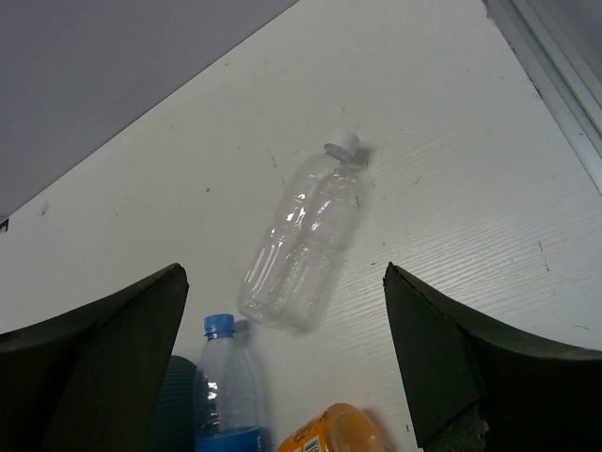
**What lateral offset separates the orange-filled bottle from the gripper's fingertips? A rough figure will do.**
39 millimeters to the right.

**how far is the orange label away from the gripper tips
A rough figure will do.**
Approximately 200 millimeters.

